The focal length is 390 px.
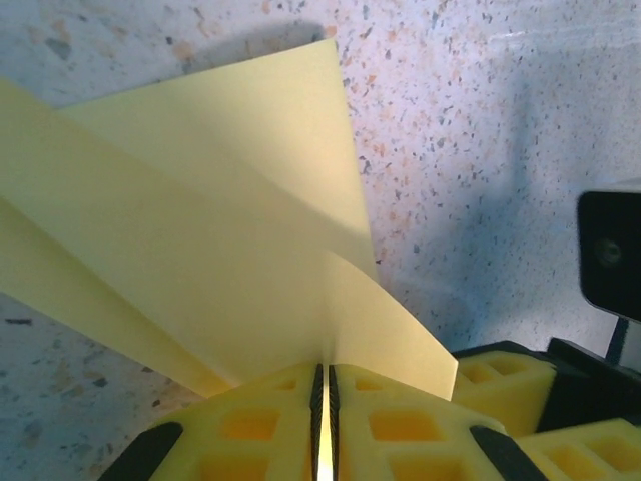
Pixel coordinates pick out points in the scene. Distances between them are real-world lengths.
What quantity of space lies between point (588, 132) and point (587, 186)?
44 mm

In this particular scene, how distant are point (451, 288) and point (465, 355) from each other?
0.088 ft

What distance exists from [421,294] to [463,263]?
29 mm

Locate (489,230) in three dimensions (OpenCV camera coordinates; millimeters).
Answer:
(73, -4, 168)

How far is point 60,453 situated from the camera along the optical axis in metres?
0.067

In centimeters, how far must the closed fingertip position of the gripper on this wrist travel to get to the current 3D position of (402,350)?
3.6

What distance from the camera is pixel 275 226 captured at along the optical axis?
0.082m

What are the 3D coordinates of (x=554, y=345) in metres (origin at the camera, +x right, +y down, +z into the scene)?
(0.091, 0.041, 0.150)

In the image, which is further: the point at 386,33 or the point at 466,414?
the point at 386,33

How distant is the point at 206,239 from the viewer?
0.072 meters

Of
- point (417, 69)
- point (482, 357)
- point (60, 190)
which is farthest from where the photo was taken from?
point (482, 357)

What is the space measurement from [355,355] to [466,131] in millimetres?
86

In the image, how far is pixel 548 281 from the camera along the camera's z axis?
0.818 ft

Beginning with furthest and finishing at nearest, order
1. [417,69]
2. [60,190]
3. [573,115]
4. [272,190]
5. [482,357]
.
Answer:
[573,115] → [482,357] → [417,69] → [272,190] → [60,190]

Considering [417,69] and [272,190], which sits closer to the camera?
[272,190]

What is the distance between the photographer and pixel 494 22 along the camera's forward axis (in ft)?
0.429

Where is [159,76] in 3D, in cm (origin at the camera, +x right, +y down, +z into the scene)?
(-2.6, -2.7, 6.4)

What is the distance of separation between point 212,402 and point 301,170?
0.049m

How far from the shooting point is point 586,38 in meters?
0.194

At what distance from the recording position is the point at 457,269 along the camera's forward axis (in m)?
0.155

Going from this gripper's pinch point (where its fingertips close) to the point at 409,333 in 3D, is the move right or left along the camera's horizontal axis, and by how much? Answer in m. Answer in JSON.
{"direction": "right", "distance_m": 0.027}

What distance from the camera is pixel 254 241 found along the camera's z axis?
7.9cm

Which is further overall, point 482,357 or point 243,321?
point 482,357

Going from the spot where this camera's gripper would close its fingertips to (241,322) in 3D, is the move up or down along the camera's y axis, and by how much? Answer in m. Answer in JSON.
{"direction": "up", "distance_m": 0.017}

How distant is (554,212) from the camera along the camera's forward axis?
22.4cm

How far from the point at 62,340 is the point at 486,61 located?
0.144m

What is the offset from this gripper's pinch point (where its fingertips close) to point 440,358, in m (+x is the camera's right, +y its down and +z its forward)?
(0.039, 0.005, 0.036)
